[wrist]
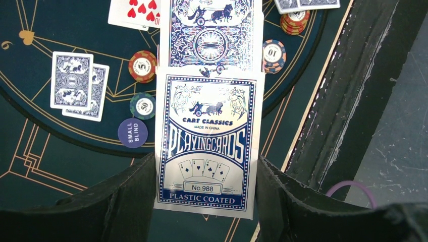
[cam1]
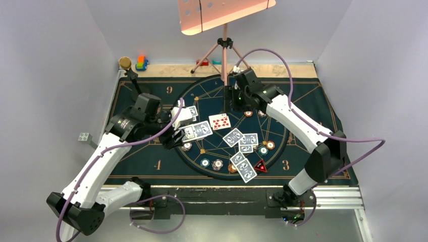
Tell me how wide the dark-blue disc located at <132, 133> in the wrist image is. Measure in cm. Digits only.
4.7
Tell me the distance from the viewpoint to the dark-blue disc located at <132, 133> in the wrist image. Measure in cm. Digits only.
33.8
